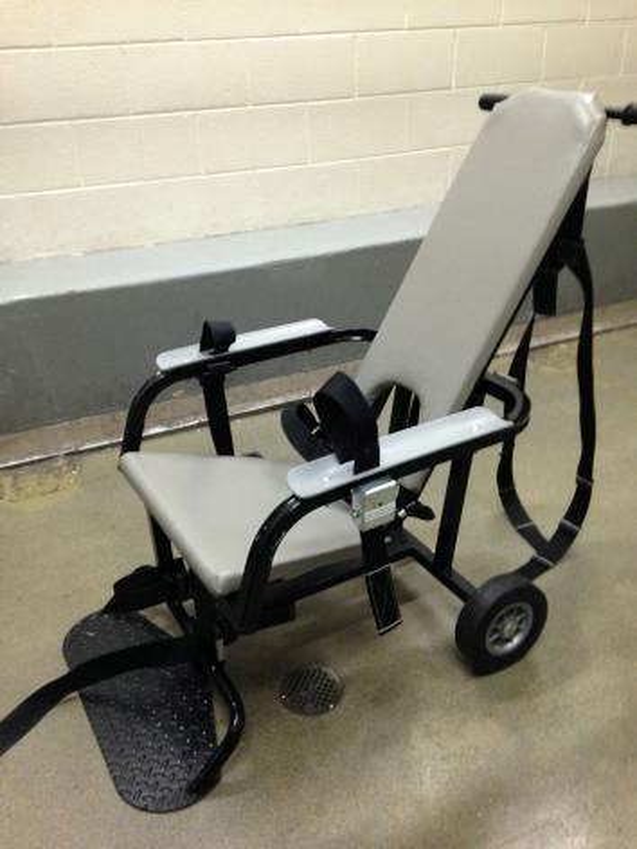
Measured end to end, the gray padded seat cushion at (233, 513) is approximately 47 cm.
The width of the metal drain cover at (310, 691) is 12 cm.
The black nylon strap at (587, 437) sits 230 cm from the camera.
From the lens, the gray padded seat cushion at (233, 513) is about 211 cm away.
